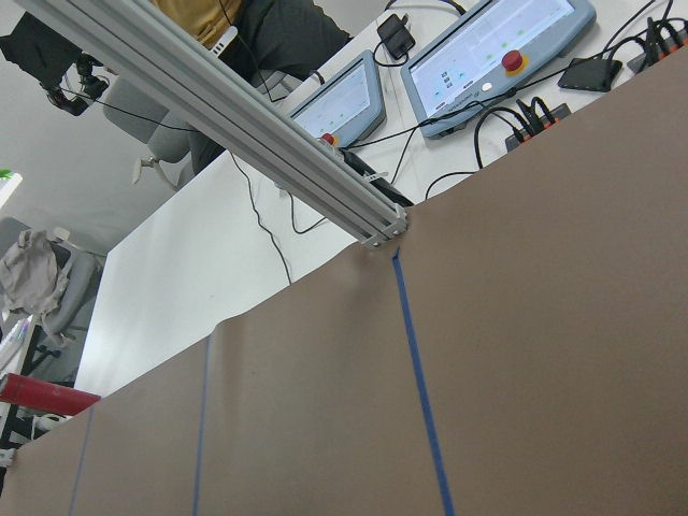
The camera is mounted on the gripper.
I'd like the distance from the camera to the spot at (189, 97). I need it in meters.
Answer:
approx. 0.458 m
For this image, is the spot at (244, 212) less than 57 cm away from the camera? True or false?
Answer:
false
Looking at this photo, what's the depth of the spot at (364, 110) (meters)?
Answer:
approx. 0.970 m
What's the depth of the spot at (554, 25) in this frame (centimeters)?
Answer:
approx. 72.7 cm
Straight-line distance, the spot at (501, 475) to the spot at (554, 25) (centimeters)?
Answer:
approx. 62.8 cm
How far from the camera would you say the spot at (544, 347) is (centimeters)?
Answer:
approx. 46.3 cm
